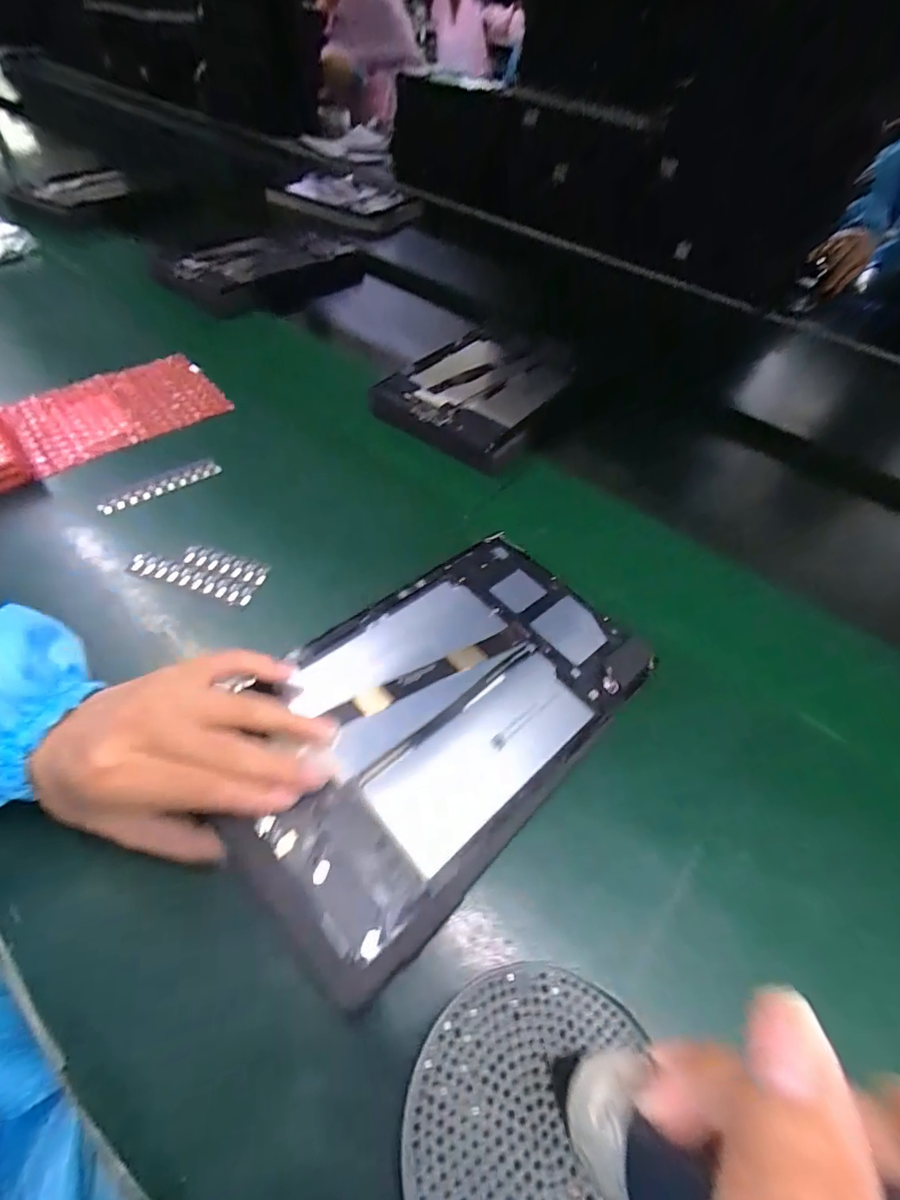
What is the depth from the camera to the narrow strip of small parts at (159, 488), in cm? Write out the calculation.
Edge pixels: (96, 510), (219, 464)
True size parallel to the image plane ≈ 11.0 cm
Apparent size = √((219 - 96)² + (510 - 464)²) = 131 px
Focal length ≈ 510 px
Depth = focal length · true size / apparent size = 510 · 11.0 / 131 = 42.8 cm
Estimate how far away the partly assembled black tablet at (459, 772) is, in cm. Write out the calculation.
Edge pixels: (553, 574), (271, 913)
True size parallel to the image plane ≈ 25.3 cm
Apparent size = √((553 - 271)² + (913 - 574)²) = 441 px
Depth = focal length · true size / apparent size = 510 · 25.3 / 441 = 29.3 cm
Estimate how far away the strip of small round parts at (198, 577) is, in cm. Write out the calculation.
Edge pixels: (138, 553), (257, 591)
True size parallel to the image plane ≈ 9.3 cm
Apparent size = √((257 - 138)² + (591 - 553)²) = 125 px
Depth = focal length · true size / apparent size = 510 · 9.3 / 125 = 37.9 cm
